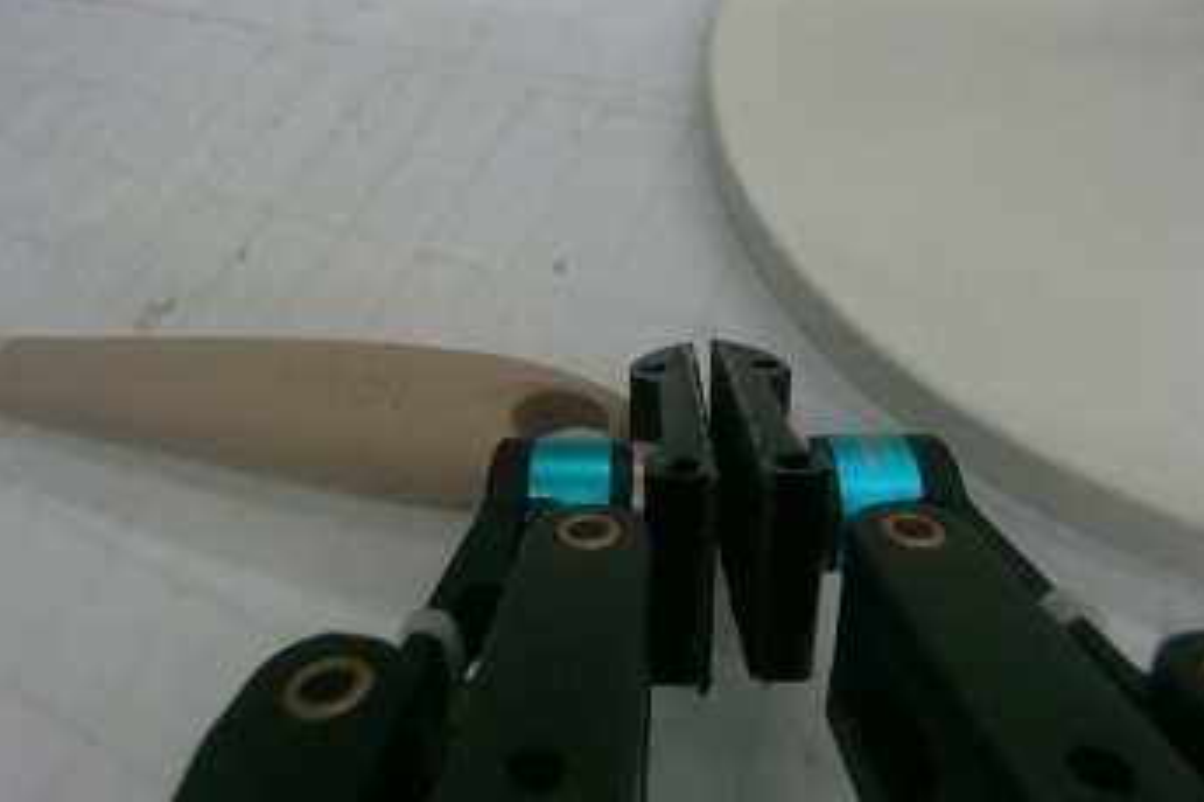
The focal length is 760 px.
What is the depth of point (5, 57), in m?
0.211
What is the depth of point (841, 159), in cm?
12.9
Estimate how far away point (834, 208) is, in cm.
12.4
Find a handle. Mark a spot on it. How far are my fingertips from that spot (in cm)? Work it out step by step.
Where the fingertips would meet: pixel (682, 425), depth ≈ 11.2 cm
Handle: pixel (348, 415), depth ≈ 10.4 cm
Forward = object depth - fingertip depth = 10.4 - 11.2 = -0.8 cm
Right of the fingertips ≈ -4.6 cm
Down from the fingertips ≈ -0.2 cm
Distance = √(forward² + right² + down²) = √((-0.8)² + (-4.6)² + (-0.2)²) = 4.7 cm
